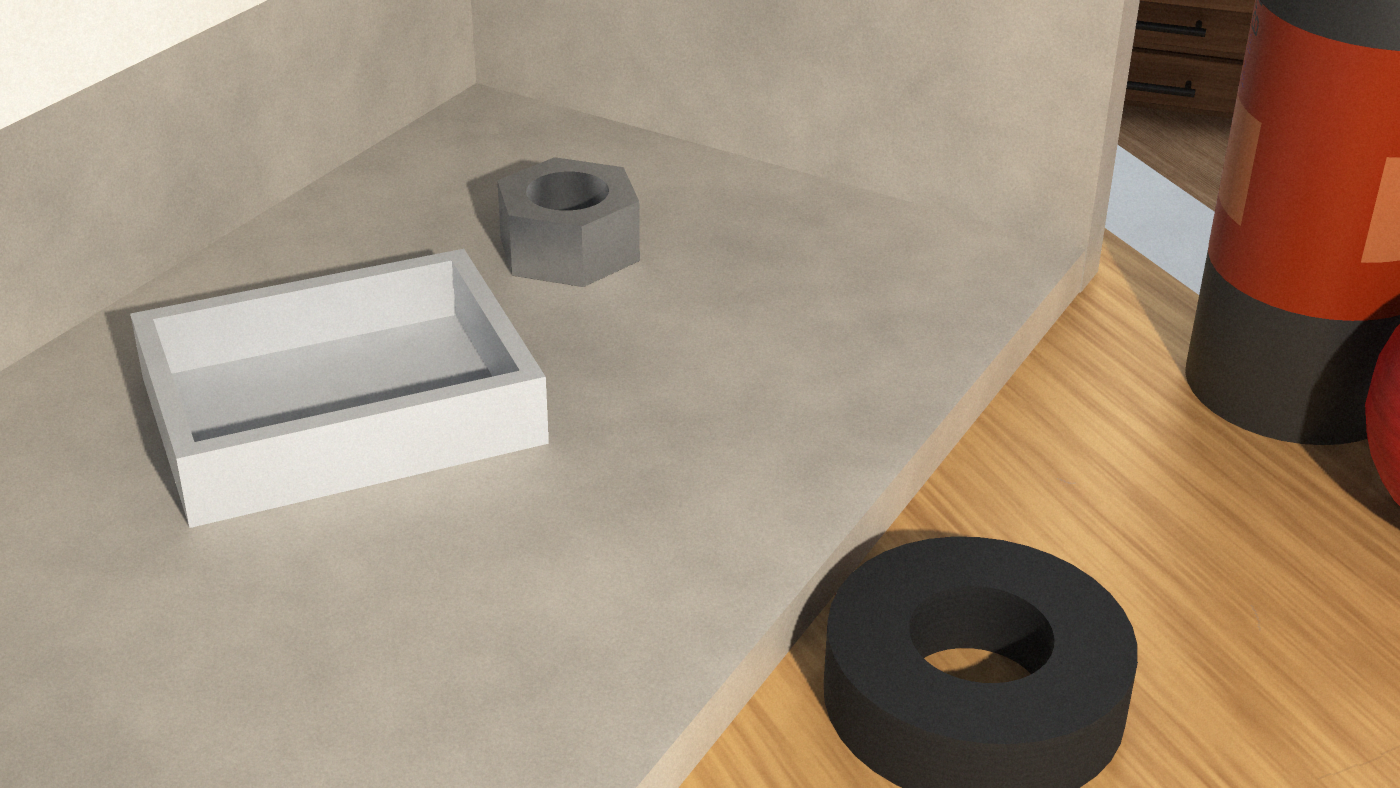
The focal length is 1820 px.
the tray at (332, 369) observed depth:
0.490 meters
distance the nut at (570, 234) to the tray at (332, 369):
0.080 meters
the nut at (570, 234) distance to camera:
0.523 meters
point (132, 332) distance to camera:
0.510 meters
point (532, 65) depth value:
0.631 meters
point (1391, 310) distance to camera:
0.474 meters
